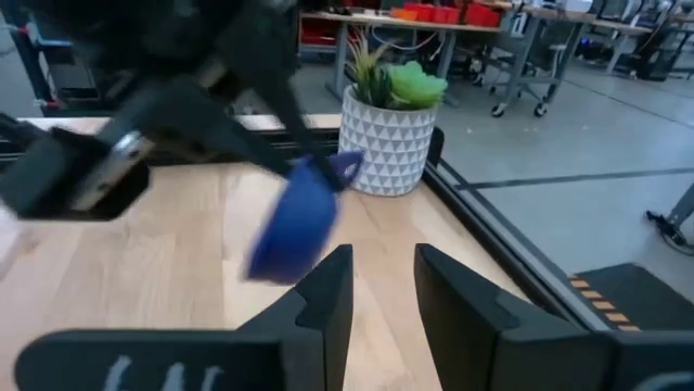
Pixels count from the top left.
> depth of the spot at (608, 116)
3.680 m.
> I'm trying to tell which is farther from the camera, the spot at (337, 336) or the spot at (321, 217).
The spot at (321, 217).
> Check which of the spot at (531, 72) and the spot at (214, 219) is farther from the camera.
The spot at (531, 72).
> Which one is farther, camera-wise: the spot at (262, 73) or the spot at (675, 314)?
The spot at (675, 314).
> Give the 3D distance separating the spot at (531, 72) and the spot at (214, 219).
3.795 m.
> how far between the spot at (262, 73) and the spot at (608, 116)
4.579 m.
